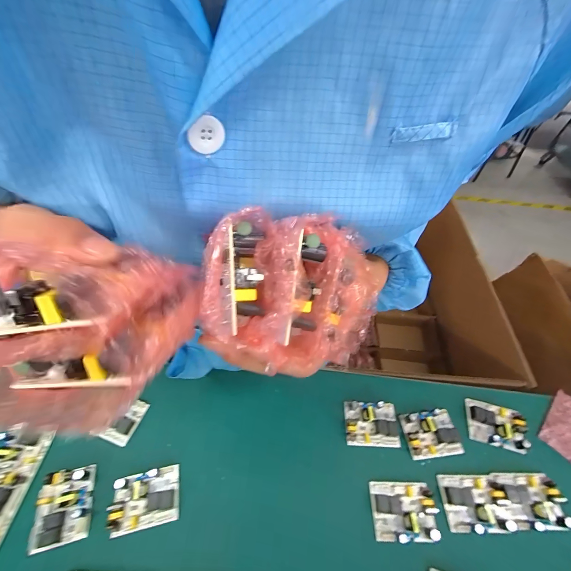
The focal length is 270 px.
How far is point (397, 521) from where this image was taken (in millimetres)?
366

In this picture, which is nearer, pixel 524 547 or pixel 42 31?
pixel 42 31

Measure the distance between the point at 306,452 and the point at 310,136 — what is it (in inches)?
19.66

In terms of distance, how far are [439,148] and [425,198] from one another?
0.030 meters

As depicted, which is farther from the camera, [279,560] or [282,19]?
[279,560]

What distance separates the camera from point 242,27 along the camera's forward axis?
111 millimetres

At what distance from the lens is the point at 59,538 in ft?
1.131

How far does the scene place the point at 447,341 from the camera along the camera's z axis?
758 mm

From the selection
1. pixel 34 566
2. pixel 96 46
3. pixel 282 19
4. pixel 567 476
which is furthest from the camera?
pixel 567 476

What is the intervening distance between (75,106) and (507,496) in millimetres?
621

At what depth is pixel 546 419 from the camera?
458 millimetres

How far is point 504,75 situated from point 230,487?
2.000 feet

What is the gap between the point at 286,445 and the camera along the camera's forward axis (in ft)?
1.633

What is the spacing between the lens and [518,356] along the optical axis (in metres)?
0.529

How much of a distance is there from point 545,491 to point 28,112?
67.9 cm

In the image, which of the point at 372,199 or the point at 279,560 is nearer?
the point at 372,199

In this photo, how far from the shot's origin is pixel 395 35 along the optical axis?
0.132 meters

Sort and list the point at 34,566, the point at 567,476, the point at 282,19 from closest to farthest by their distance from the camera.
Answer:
the point at 282,19
the point at 34,566
the point at 567,476

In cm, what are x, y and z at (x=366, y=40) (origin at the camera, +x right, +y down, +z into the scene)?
(4.0, -12.1, 13.5)

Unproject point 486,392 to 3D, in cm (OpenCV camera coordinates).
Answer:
(35.4, 18.8, 48.1)

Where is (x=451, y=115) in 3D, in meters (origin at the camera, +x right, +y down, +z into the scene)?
(0.096, -0.099, 0.159)

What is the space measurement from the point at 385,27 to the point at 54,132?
0.181 metres

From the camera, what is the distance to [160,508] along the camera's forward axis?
1.178 ft
